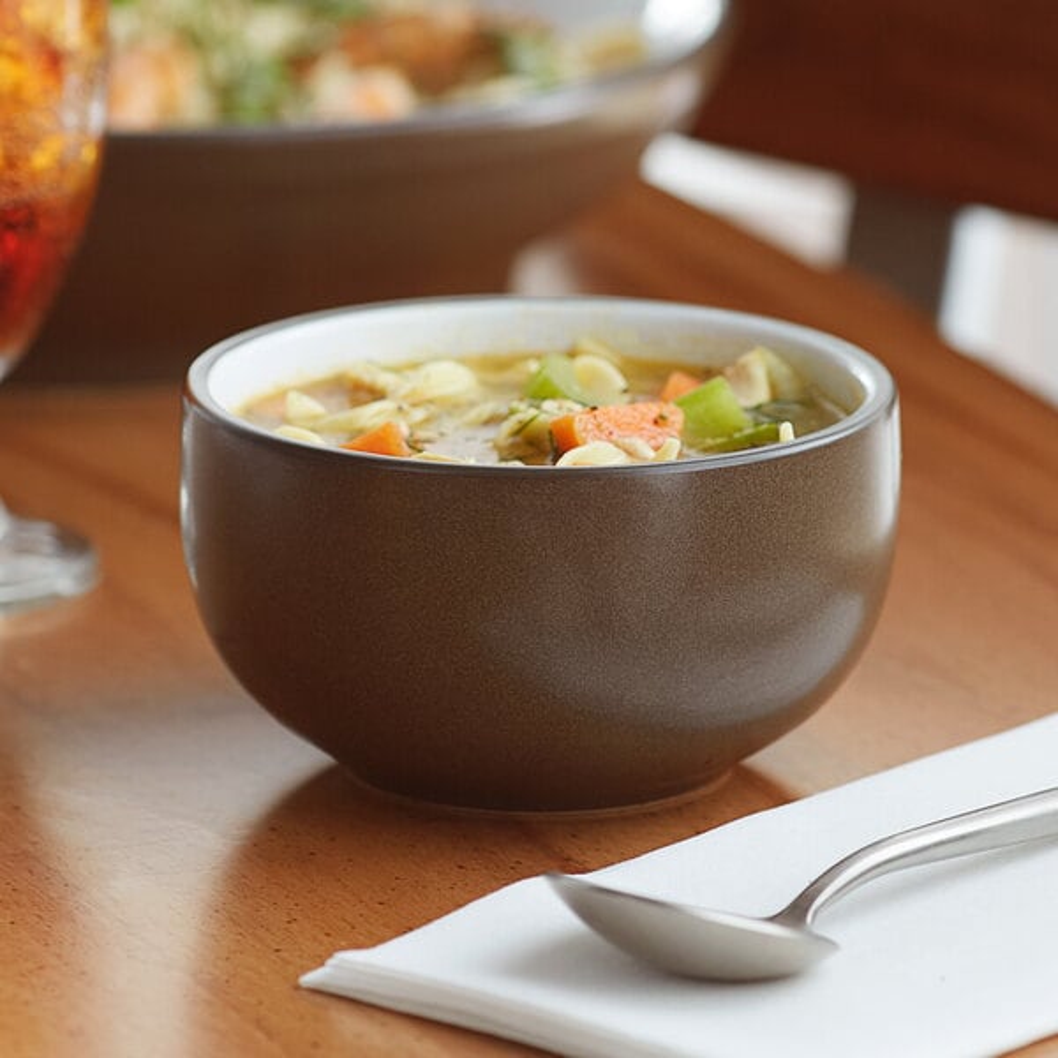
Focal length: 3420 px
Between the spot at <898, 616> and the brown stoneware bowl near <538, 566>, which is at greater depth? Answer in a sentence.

Comparing the brown stoneware bowl near <538, 566> and the spot at <898, 616>, the more distant object is the spot at <898, 616>.

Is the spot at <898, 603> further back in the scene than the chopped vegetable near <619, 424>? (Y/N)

Y

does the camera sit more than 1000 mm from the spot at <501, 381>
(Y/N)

N

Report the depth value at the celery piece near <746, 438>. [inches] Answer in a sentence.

The depth of the celery piece near <746, 438> is 22.5 in.

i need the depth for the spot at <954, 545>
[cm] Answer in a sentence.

The distance between the lens and the spot at <954, 545> is 69.3 cm.

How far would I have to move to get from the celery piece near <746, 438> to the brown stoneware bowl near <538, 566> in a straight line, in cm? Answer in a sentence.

The celery piece near <746, 438> and the brown stoneware bowl near <538, 566> are 5.6 cm apart.

